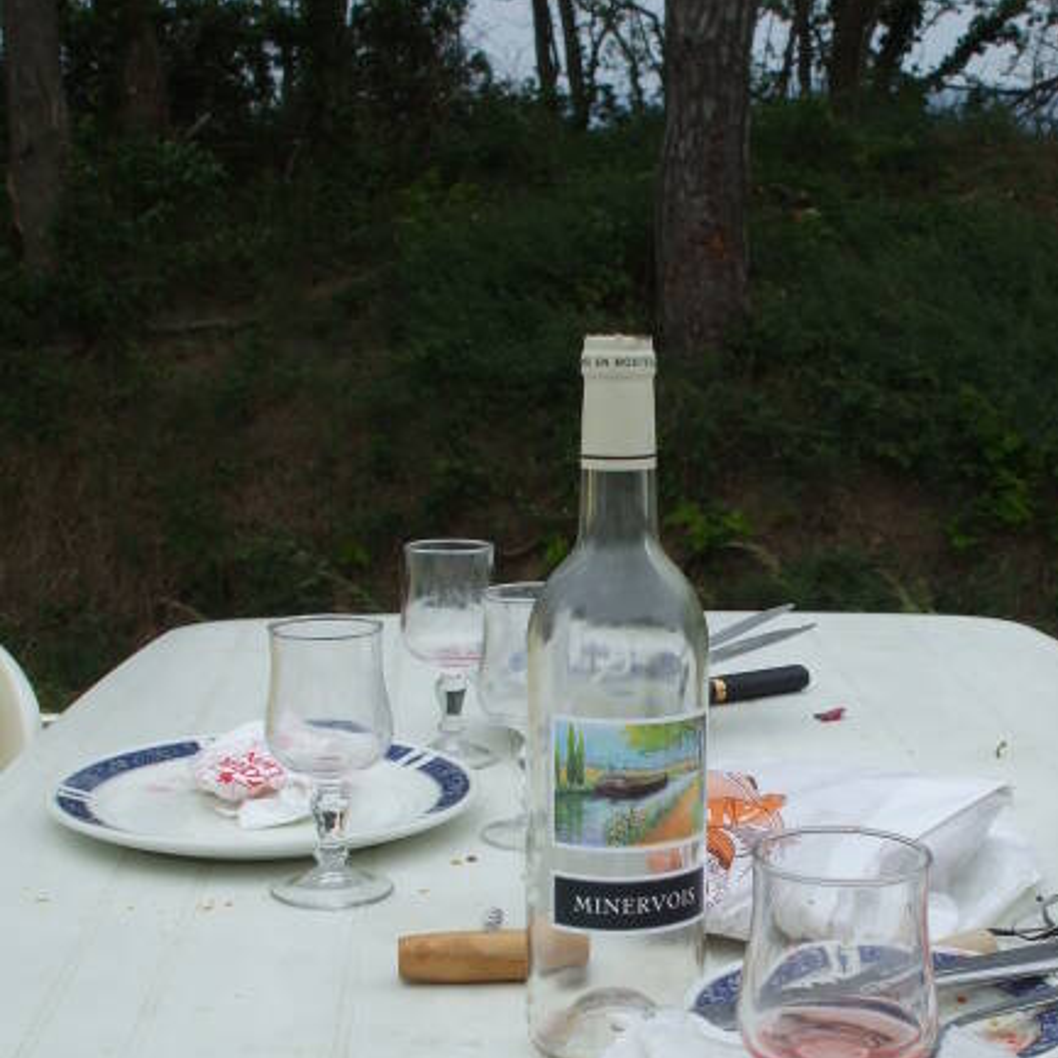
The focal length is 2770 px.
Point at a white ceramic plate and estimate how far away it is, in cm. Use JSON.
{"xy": [204, 829], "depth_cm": 140.3}
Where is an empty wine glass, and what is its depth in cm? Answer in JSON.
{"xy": [836, 1022], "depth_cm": 96.3}
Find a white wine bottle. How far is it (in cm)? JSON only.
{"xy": [614, 741], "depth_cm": 110.2}
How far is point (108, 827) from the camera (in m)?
1.387
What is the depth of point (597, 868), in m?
1.104
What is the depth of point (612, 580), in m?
1.136
